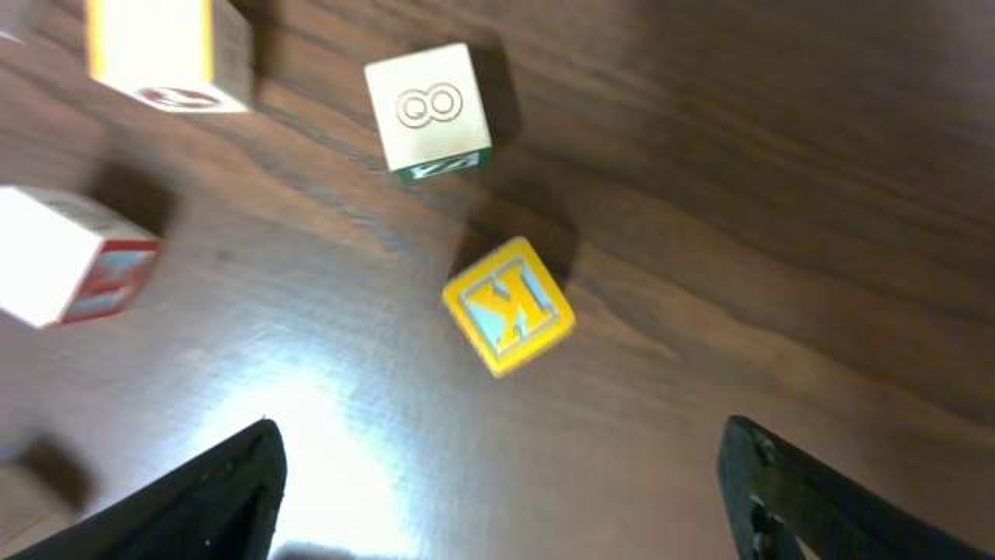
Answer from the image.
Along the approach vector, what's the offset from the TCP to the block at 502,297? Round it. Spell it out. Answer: Six centimetres
